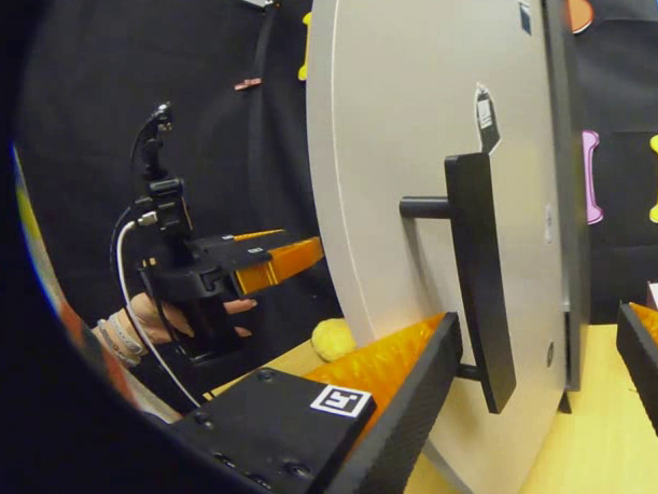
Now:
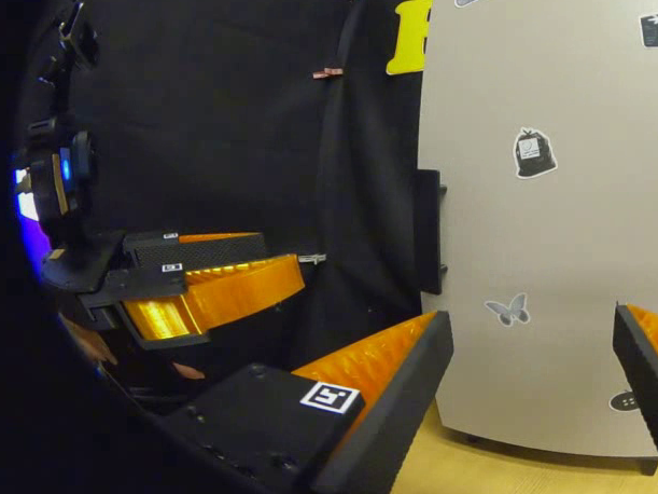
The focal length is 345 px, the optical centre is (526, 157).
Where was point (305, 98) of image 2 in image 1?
[231, 109]
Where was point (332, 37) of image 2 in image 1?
[249, 50]
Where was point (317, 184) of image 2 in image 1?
[250, 185]
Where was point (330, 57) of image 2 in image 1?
[248, 69]
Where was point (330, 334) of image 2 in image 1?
[283, 321]
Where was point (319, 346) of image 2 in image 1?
[277, 335]
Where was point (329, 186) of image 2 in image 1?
[260, 185]
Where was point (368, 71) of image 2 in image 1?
[282, 78]
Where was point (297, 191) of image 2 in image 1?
[235, 193]
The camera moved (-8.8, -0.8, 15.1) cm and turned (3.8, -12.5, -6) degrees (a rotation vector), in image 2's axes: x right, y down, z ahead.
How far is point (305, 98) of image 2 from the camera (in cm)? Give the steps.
In image 1: (231, 109)
Lens distortion: too large to triangulate
Depth ≈ 86.6 cm
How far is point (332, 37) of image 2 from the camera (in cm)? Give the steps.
In image 1: (249, 50)
Lens distortion: too large to triangulate
Depth ≈ 94.7 cm
